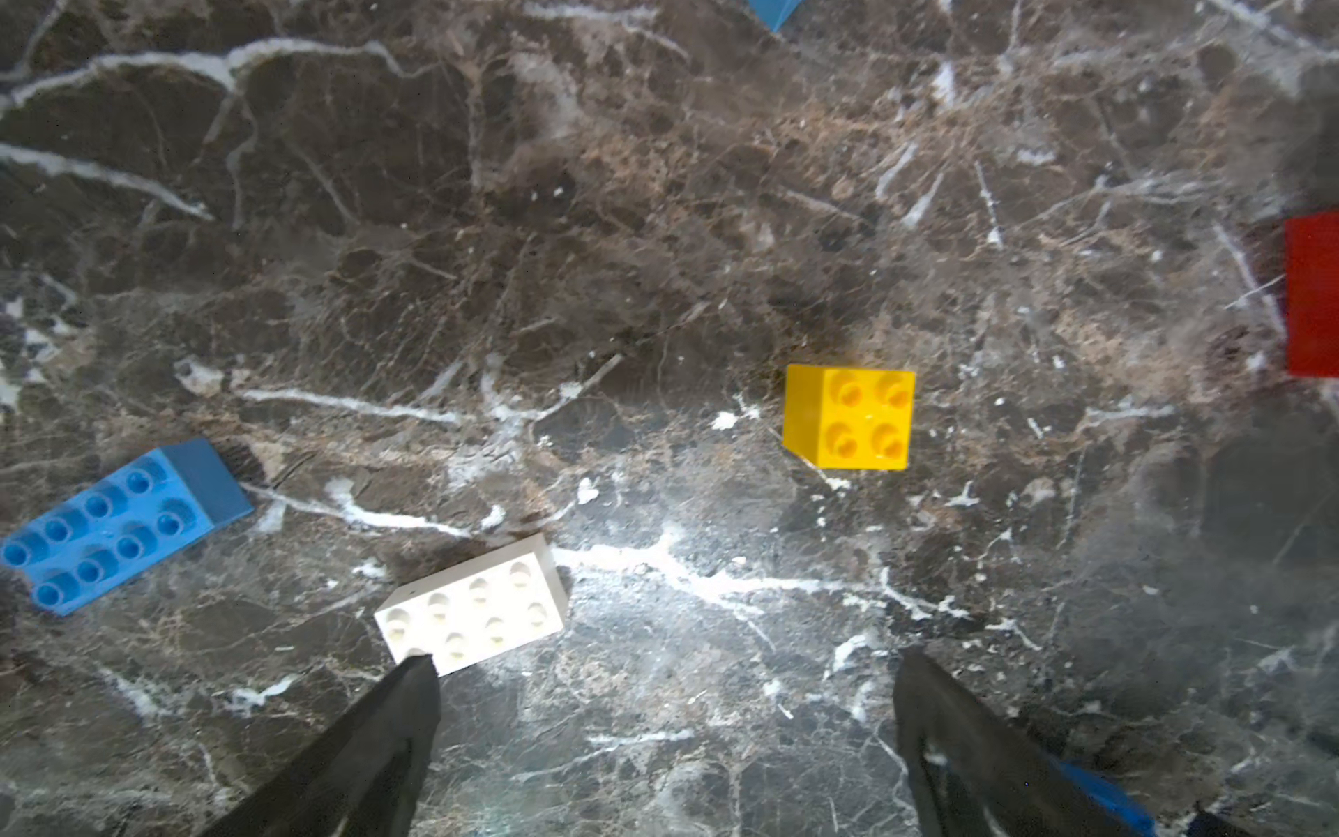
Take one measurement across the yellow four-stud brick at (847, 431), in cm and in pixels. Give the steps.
Physical size ≈ 3.2 cm
Opposite edges: (845, 469), (851, 368)
Apparent size = √((851 - 845)² + (469 - 368)²) = 101 px
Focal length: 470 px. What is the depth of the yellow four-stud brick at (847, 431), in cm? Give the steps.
Distance = focal length × physical size / apparent size = 470 × 3.2 / 101 = 14.9 cm
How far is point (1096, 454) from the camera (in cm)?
20.8
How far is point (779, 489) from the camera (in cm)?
19.9
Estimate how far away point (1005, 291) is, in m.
0.194
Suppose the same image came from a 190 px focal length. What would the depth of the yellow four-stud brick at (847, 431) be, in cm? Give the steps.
Distance = focal length × physical size / apparent size = 190 × 3.2 / 101 = 6.0 cm
